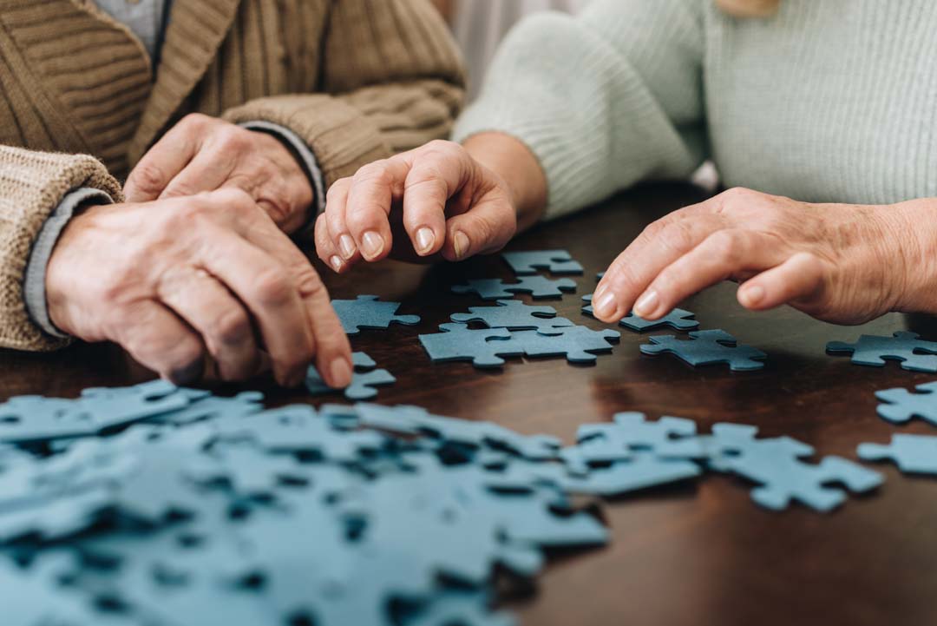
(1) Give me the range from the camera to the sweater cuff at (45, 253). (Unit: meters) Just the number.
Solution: 0.542
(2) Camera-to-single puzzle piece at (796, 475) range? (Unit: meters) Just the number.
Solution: 0.472
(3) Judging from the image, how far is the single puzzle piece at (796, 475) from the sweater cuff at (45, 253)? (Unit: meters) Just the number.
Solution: 0.340
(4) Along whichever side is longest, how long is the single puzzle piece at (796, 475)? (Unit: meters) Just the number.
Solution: 0.063
